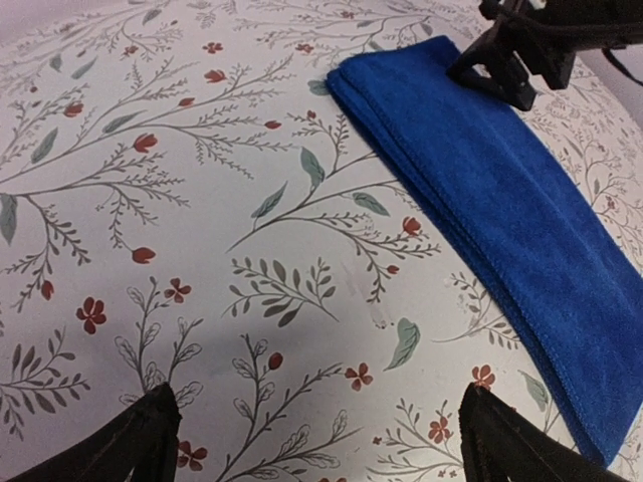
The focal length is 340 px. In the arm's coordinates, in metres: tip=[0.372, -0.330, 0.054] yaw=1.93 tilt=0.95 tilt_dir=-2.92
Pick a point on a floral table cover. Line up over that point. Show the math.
Floral table cover: at (208, 238)
Going straight down, the gripper lands at: (299, 408)
Error right in the image ~ -0.046 m
Error up in the image ~ 0.078 m
Image right, in the arm's axes = (cos(yaw), sin(yaw)) = (cos(1.93), sin(1.93)) = (-0.352, 0.936)
Image up, in the arm's axes = (-sin(yaw), cos(yaw)) = (-0.936, -0.352)
Move = error right * image right + error up * image up = -0.046 * (-0.352, 0.936) + 0.078 * (-0.936, -0.352) = (-0.057, -0.071) m
Goal = tip + move = (0.372, -0.330) + (-0.057, -0.071) = (0.315, -0.401) m
Length of the move = sqrt((-0.057)**2 + (-0.071)**2) = 0.091 m
Lined up before moving (within 0.02 m)? 0.091 >= 0.02, so no
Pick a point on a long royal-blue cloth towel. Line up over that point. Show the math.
Long royal-blue cloth towel: at (503, 201)
Going straight down, the gripper lands at: (299, 408)
Error right in the image ~ 0.129 m
Error up in the image ~ 0.115 m
Image right, in the arm's axes = (cos(yaw), sin(yaw)) = (cos(1.93), sin(1.93)) = (-0.352, 0.936)
Image up, in the arm's axes = (-sin(yaw), cos(yaw)) = (-0.936, -0.352)
Move = error right * image right + error up * image up = 0.129 * (-0.352, 0.936) + 0.115 * (-0.936, -0.352) = (-0.153, 0.080) m
Goal = tip + move = (0.372, -0.330) + (-0.153, 0.080) = (0.219, -0.250) m
Length of the move = sqrt((-0.153)**2 + 0.080**2) = 0.173 m
Lined up before moving (within 0.02 m)? 0.173 >= 0.02, so no
